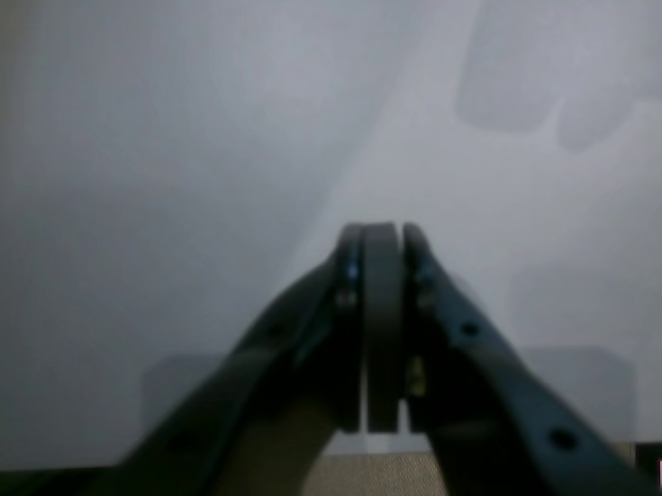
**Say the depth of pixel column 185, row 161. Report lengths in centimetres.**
17.5 cm

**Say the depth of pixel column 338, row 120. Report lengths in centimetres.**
16.2 cm

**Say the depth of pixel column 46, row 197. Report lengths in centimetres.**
18.8 cm

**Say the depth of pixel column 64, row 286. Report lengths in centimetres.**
19.0 cm

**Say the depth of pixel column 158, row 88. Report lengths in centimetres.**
17.5 cm

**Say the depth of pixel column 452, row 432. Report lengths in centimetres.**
8.4 cm

